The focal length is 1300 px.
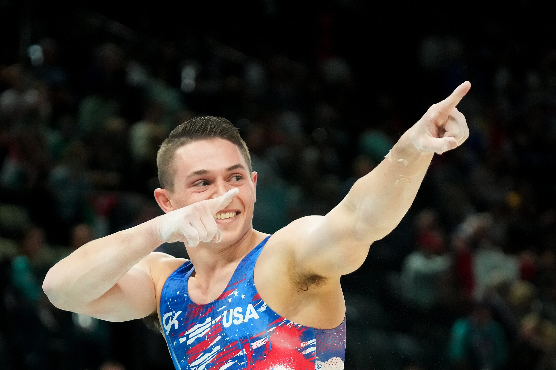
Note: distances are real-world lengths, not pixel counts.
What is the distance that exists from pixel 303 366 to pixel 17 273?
7.77 metres

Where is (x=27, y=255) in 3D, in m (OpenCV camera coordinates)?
(-2.48, 0.70, 12.80)

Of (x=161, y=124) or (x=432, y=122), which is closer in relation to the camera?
(x=432, y=122)

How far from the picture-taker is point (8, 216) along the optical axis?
13516 mm

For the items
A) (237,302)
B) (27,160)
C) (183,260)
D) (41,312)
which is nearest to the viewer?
(237,302)

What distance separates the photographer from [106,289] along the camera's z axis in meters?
5.29

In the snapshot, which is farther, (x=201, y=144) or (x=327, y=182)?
(x=327, y=182)

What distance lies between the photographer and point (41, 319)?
1198 centimetres

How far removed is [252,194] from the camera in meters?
5.77

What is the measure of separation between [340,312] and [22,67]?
11.1 metres

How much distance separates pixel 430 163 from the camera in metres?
4.32

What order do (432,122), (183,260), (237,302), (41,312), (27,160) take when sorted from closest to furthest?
(432,122) < (237,302) < (183,260) < (41,312) < (27,160)

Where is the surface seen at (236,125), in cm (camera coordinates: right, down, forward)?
(-52, -76, 1636)

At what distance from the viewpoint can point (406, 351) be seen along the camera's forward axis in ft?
39.2

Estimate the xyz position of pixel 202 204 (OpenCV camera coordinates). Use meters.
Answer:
(-0.27, 0.07, 4.63)

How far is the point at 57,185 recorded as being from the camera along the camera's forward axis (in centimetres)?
1398

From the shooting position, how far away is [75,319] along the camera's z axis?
12195 millimetres

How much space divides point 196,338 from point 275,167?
9672 millimetres

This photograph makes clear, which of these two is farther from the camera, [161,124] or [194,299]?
[161,124]

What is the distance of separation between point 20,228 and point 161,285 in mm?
7411

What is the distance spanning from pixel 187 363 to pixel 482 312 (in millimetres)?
7303

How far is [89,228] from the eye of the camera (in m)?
13.3

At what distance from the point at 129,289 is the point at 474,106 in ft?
39.4
